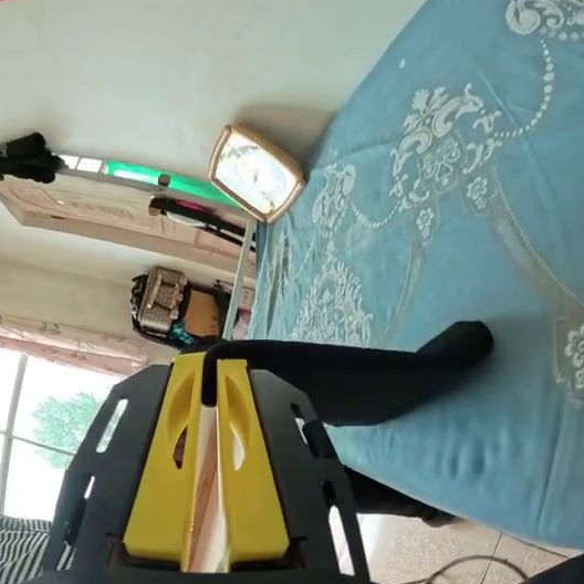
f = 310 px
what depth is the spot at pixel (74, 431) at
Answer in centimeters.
306.7 centimeters.

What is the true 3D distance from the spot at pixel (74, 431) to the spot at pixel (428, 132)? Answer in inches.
Somewhere around 176.5 inches.

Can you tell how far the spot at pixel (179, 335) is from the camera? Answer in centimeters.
Approximately 297.5 centimeters.

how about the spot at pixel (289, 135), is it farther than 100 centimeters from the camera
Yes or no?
yes

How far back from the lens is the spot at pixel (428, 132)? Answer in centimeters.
It's about 63.7 centimeters away.

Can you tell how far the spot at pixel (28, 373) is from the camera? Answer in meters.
Roughly 2.990 meters.

